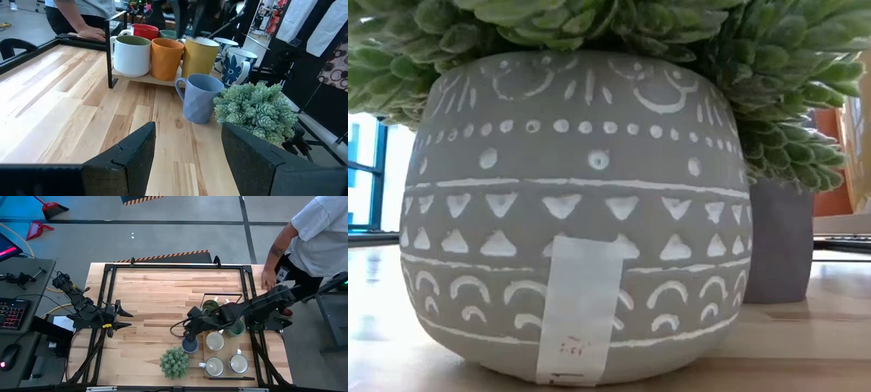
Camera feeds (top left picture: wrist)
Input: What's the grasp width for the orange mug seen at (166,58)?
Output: around 3.1 inches
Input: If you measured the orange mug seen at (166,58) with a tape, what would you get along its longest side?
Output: around 4.9 inches
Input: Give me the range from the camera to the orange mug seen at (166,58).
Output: around 18.0 inches
